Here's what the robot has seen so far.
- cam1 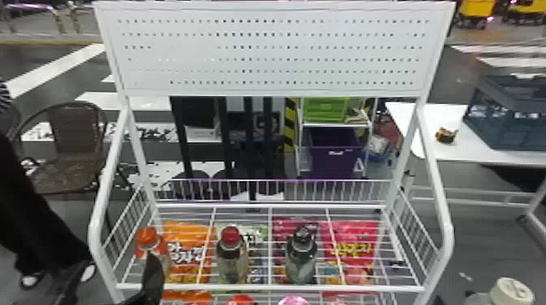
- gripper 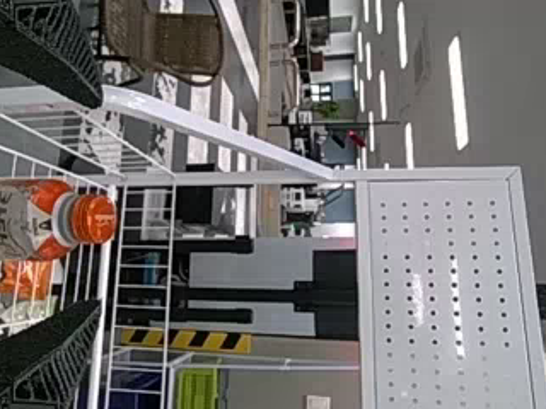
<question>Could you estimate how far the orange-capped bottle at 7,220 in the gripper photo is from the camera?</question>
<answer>10.1 inches</answer>
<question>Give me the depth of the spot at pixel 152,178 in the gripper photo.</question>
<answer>19.8 inches</answer>
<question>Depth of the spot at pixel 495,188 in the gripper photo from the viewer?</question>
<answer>17.7 inches</answer>
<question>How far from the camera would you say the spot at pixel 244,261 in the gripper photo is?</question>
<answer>82.2 inches</answer>
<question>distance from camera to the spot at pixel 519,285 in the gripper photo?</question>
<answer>16.9 inches</answer>
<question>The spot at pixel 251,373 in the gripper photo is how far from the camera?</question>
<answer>79.1 inches</answer>
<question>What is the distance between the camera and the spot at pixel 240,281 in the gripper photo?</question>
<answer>81.4 inches</answer>
